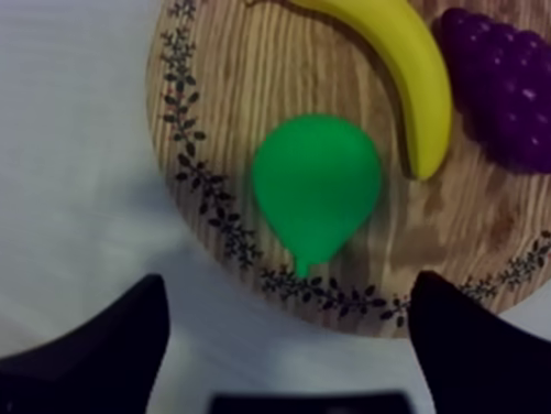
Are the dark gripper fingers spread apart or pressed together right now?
Spread apart
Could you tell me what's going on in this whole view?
A smooth green pear-shaped object, a yellow banana and a bunch of purple grapes lie on a round, patterned wooden board. The board sits on a pale surface, and black gripper fingers reach in from the bottom of the view.
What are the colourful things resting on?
They are resting on a round wooden board with a dark leafy border.
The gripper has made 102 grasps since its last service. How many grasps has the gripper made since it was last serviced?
The gripper has made 102 grasps since its last service.
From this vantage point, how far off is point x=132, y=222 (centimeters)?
28.2
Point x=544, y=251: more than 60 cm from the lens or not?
No.
